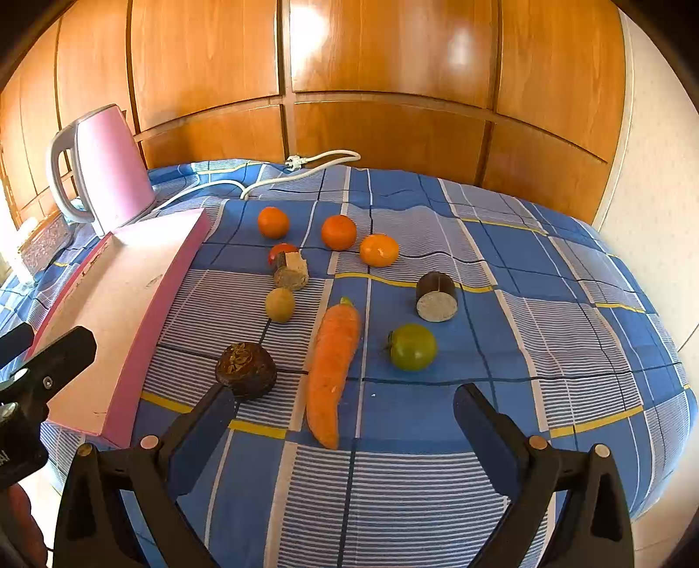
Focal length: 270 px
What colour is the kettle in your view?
Pink and grey
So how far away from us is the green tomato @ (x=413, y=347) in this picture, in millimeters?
170 millimetres
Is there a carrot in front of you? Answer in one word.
Yes
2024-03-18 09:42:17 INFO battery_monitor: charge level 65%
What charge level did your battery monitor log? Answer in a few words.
65%
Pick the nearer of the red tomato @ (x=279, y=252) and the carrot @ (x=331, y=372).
the carrot
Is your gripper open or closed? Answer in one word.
Open
